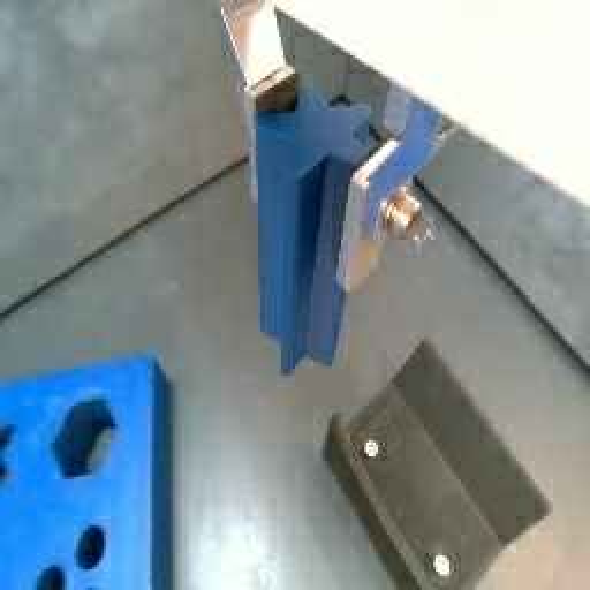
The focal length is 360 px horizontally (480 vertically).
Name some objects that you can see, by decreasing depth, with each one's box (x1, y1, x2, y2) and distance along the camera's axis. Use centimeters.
blue board with holes: [0, 355, 173, 590], 28.7 cm
black metal bracket: [323, 341, 549, 590], 27.7 cm
blue board with holes: [256, 85, 371, 376], 12.2 cm

